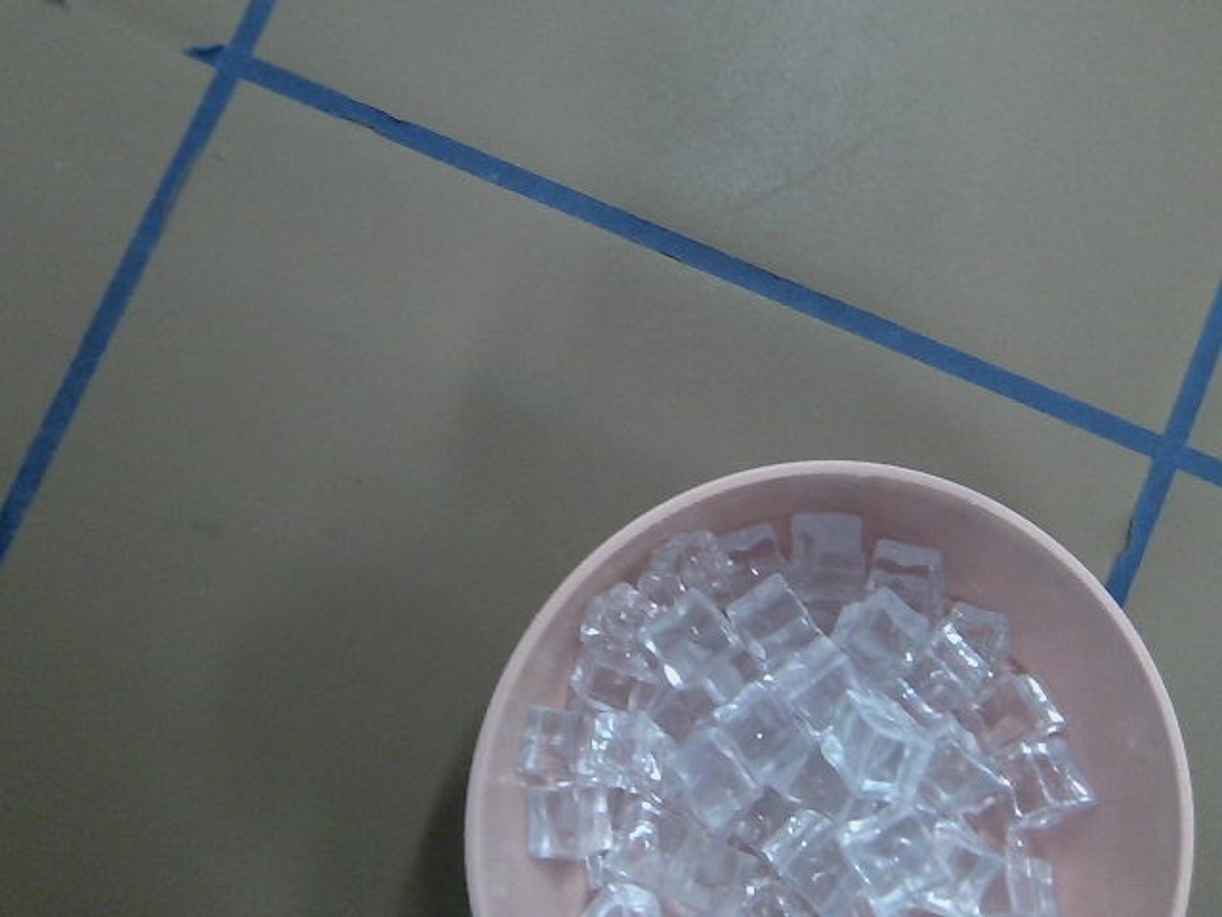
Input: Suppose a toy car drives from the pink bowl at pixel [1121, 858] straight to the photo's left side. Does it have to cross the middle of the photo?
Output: yes
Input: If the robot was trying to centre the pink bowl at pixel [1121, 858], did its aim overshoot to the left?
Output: yes
